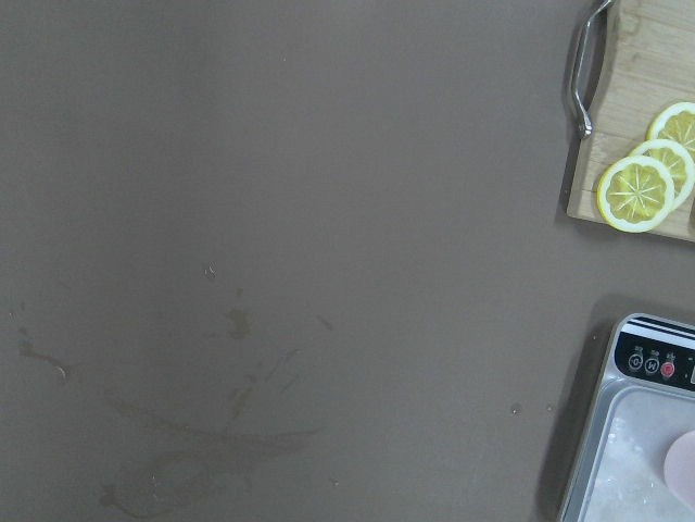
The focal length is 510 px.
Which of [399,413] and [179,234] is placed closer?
[179,234]

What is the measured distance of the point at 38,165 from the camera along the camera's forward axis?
35.0 cm

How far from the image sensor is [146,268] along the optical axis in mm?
365

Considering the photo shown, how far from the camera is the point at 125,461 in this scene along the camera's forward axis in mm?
377

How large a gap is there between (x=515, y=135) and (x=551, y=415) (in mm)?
228

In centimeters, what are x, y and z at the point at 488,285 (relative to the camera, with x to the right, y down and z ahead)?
(11.0, 1.7, 39.7)

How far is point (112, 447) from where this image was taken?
0.375m

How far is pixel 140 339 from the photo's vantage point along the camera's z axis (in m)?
0.370

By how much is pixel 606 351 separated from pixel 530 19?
26.2 cm

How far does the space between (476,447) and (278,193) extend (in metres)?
0.256

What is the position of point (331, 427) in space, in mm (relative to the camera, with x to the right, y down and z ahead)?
(-13, 128, 394)

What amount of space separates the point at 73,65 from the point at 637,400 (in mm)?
475

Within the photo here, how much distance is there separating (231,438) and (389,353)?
13.6cm

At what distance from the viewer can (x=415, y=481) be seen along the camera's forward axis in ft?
1.333

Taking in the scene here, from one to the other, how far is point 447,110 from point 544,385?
0.232 m

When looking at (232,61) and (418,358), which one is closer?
(232,61)

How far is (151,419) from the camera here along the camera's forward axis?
1.234 ft

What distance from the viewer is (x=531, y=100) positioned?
38.6 cm

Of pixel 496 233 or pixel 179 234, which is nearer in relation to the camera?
pixel 179 234

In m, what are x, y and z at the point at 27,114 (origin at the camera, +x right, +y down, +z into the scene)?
(-0.220, -0.103, 0.346)

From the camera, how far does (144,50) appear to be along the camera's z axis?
13.81 inches
